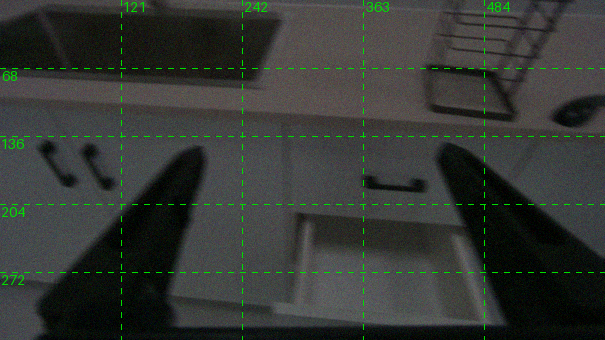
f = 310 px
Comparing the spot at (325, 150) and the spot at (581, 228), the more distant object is the spot at (581, 228).
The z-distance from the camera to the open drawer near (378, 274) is 704 millimetres.
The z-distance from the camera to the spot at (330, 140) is 481 millimetres.
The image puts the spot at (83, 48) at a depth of 880 millimetres.
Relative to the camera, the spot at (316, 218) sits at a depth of 805 millimetres.
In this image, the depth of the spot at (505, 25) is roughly 813 millimetres.
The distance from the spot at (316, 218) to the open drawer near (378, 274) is 204 millimetres.
